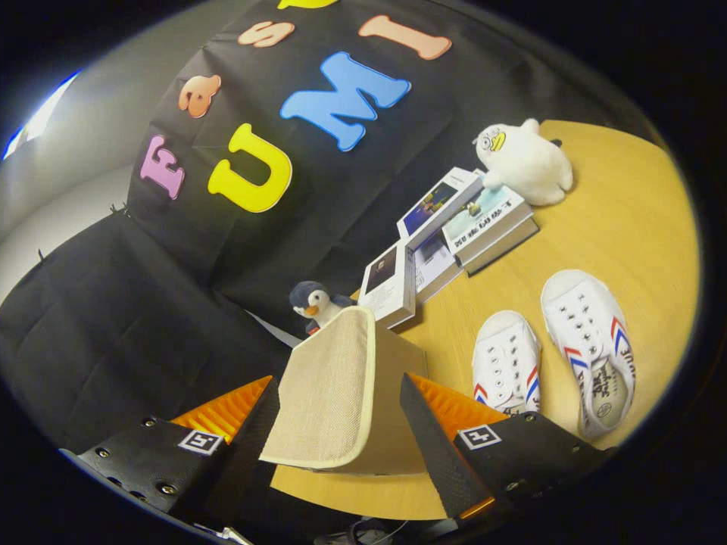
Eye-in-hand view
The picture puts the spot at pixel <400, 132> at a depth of 67 cm.
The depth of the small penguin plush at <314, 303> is 60 cm.
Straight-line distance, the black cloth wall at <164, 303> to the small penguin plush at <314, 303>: 81 cm.
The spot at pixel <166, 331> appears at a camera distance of 79 cm.
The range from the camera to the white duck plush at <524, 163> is 32 cm.
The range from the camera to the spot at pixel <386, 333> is 36 cm.
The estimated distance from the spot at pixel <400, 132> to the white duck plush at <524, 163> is 49 cm.
